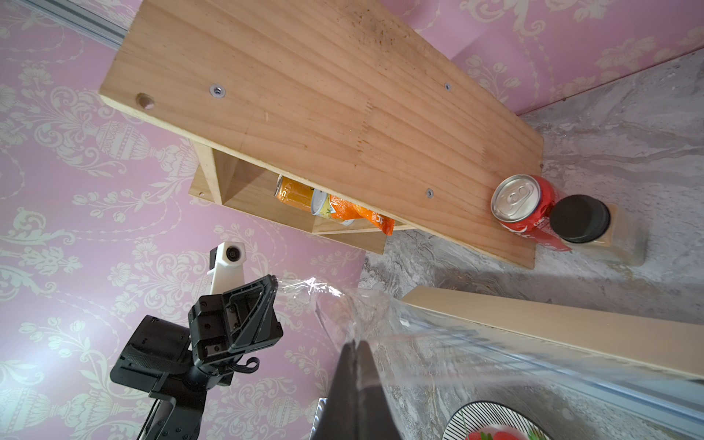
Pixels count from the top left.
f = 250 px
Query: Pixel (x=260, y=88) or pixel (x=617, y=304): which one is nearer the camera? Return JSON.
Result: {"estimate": "pixel (x=260, y=88)"}
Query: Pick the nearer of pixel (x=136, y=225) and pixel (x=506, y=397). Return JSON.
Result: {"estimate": "pixel (x=506, y=397)"}
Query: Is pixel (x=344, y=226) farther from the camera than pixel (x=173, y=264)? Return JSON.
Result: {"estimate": false}
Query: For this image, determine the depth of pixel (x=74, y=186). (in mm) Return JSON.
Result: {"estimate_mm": 529}
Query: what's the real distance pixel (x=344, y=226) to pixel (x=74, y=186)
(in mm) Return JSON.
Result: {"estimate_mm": 594}
